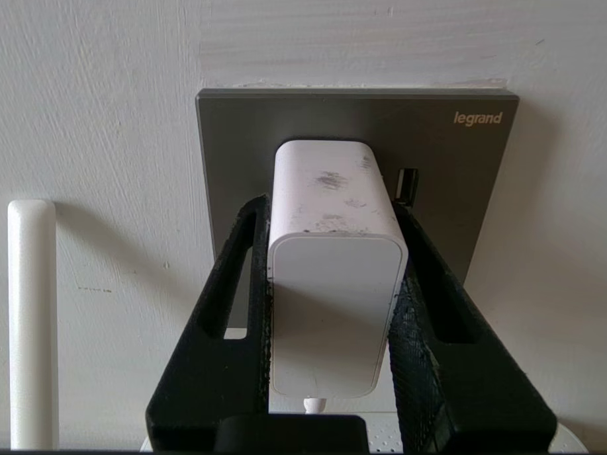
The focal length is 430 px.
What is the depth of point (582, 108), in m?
0.12
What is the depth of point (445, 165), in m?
0.13
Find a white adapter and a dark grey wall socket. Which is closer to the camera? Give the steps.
White adapter: at (337, 248), depth: about 9.2 cm
Dark grey wall socket: at (434, 132), depth: about 12.0 cm
Comparison: 9.2 < 12.0
Closer: white adapter
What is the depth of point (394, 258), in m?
0.09
